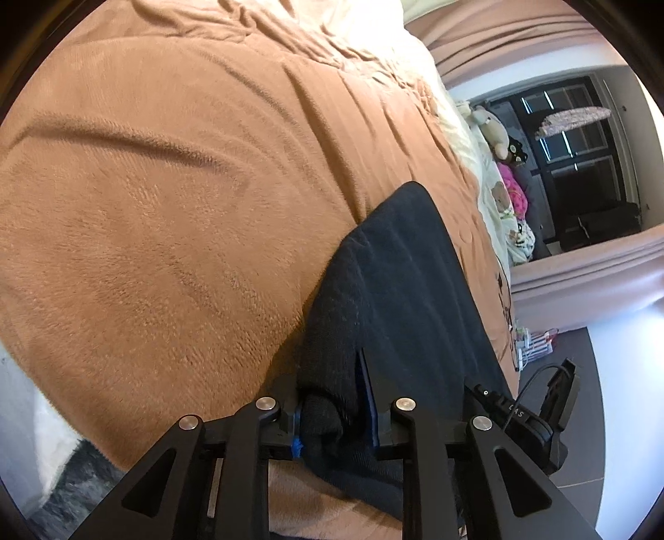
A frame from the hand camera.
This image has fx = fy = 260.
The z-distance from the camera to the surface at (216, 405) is ten centimetres.
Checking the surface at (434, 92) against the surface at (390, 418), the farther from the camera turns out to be the surface at (434, 92).
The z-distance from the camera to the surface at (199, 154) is twelve centimetres.
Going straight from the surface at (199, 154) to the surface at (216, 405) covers fourteen centimetres.
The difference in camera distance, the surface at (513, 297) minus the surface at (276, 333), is one hundred thirty-eight centimetres.
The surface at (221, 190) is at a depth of thirteen centimetres.
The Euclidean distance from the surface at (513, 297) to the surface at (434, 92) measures one hundred forty-seven centimetres.
